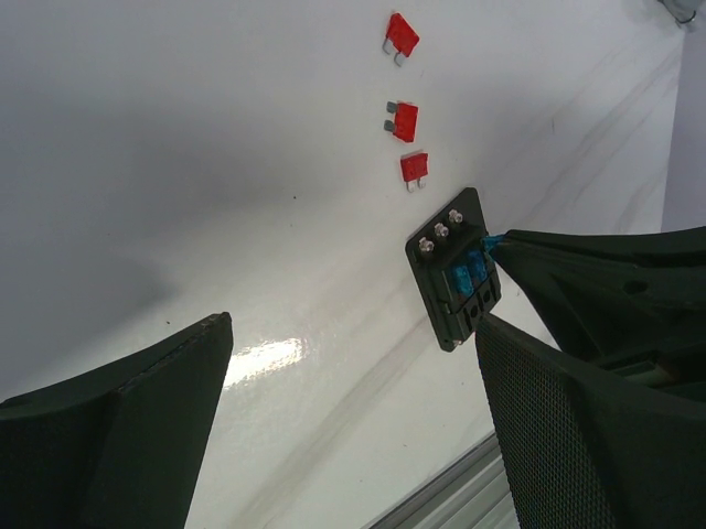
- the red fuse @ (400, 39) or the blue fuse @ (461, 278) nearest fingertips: blue fuse
